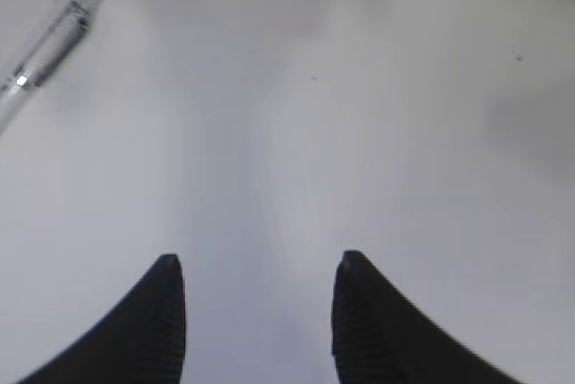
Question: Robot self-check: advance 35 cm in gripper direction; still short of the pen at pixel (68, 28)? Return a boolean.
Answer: False

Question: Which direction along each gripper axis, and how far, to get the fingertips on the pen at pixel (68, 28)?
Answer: Left 96 mm; up 22 mm; forward 183 mm

